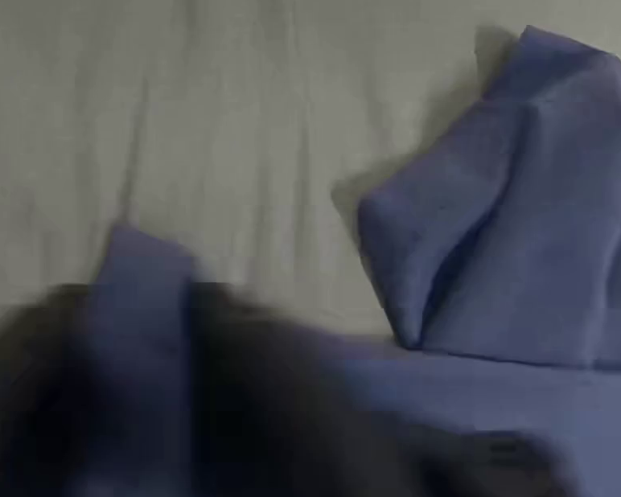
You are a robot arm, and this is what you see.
Q: Give an estimate of the distance between the surface at 420,72 and the surface at 114,143.
[A] 24.2 centimeters
[B] 2.4 centimeters
[C] 11.2 centimeters
[D] 5.2 centimeters
A: [C]
Q: depth of the surface at 236,269
[A] 12.2 centimeters
[B] 24.1 centimeters
A: [A]
Q: Which sits in front relative to the camera, the surface at 290,56 or the surface at 1,218?
[A] the surface at 1,218
[B] the surface at 290,56
A: [A]
Q: Can you tell how far the surface at 420,72 is from the camera?
[A] 16.1 centimeters
[B] 37.9 centimeters
[C] 24.7 centimeters
[D] 58.0 centimeters
A: [A]
